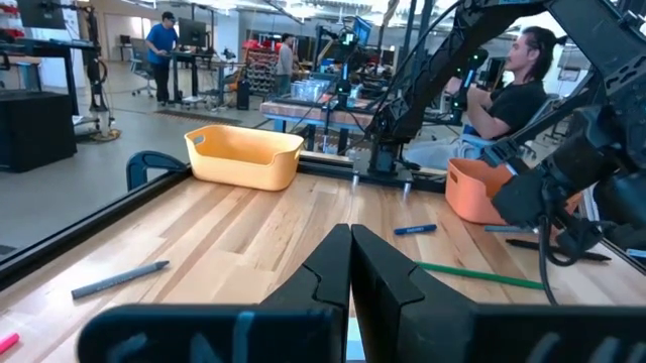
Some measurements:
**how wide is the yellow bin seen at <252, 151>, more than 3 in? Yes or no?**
yes

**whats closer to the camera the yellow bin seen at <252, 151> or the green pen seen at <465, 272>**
the green pen

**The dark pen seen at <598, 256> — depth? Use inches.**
18.8 in

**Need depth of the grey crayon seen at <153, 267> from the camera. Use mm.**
346 mm

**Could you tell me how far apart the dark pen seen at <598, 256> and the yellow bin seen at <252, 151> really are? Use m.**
0.616 m

